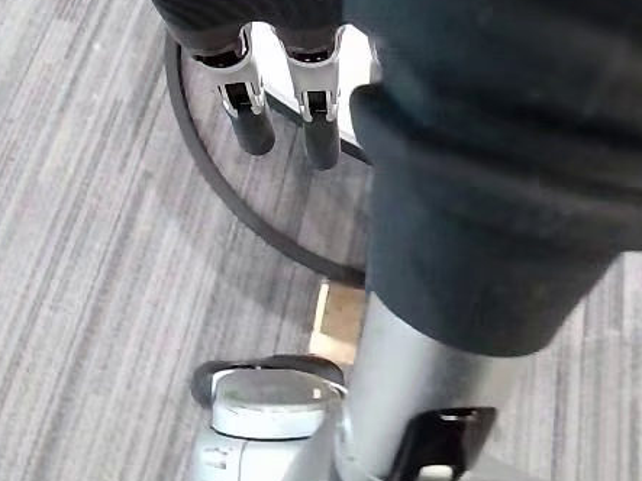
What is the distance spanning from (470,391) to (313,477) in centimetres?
13.6

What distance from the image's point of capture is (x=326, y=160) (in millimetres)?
204

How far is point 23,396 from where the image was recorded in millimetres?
530

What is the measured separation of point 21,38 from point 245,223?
39.5cm

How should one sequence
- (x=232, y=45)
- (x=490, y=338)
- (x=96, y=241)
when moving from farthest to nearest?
(x=96, y=241), (x=232, y=45), (x=490, y=338)

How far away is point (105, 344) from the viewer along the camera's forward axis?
0.56 meters

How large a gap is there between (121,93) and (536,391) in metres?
0.71

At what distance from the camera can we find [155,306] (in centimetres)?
57.7

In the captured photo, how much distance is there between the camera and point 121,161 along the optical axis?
62.9 cm

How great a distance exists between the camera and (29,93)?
2.105 ft

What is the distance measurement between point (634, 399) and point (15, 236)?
2.800 ft

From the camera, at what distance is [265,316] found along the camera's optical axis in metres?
0.59

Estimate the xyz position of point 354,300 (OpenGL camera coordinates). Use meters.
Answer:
(0.048, -0.085, -0.611)

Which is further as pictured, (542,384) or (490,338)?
(542,384)

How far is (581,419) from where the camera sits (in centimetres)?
56.4

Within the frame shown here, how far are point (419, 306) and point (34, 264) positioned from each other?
0.62 meters

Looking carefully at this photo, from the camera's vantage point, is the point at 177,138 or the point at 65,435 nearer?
the point at 65,435

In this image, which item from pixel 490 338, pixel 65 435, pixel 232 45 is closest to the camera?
pixel 490 338

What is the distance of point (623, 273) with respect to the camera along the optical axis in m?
0.63

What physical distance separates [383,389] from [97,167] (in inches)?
24.88

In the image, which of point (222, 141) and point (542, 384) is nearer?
point (542, 384)

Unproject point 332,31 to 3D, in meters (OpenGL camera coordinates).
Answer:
(0.004, 0.057, -0.125)

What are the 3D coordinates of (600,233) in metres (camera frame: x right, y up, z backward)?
(0.037, 0.001, -0.054)
